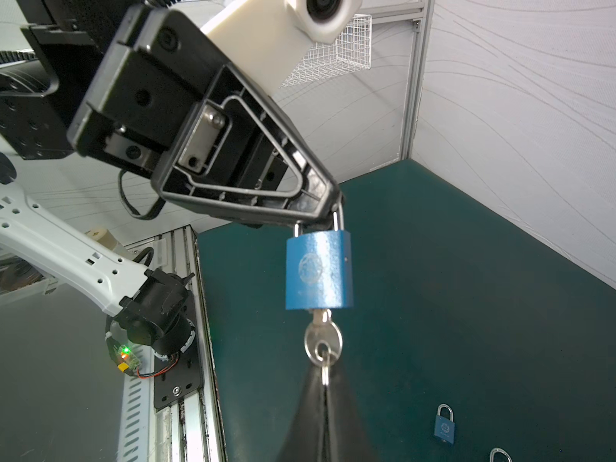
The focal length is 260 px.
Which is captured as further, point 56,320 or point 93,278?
point 56,320

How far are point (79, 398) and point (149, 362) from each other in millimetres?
103

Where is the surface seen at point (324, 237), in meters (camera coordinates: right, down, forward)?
(0.006, 0.002, 0.087)

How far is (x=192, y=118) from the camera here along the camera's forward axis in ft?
0.39

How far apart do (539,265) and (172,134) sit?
68.3 centimetres

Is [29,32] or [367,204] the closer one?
[29,32]

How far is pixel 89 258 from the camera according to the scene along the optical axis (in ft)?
1.20

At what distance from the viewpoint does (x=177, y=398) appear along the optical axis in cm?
42.2

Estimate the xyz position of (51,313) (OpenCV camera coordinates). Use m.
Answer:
(-0.519, 0.157, 0.575)

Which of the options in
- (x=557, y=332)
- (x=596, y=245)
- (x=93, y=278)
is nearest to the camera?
(x=93, y=278)

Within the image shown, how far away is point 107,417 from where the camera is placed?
1.392ft

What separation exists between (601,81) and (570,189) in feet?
0.61

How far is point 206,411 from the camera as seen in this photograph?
0.41m

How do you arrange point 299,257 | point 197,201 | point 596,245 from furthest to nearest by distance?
point 596,245
point 197,201
point 299,257

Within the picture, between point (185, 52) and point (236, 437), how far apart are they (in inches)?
17.39

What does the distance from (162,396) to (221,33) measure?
0.48 metres

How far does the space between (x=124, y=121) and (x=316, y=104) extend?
641mm

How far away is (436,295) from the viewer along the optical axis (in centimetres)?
49.7

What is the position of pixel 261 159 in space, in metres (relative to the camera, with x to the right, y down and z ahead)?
(-0.024, -0.036, 0.138)

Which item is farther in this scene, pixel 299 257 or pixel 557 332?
pixel 557 332

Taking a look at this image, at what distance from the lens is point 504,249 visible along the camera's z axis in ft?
1.82

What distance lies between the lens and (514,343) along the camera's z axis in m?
0.42

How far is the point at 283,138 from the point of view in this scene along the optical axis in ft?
0.36
